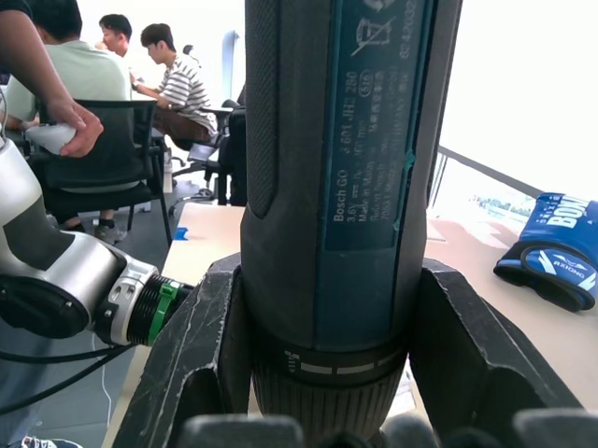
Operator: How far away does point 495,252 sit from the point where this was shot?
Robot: 0.652 m.
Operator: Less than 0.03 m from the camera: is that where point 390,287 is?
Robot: No.
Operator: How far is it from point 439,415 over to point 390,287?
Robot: 0.026 m.
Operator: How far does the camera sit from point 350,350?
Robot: 0.070 m.
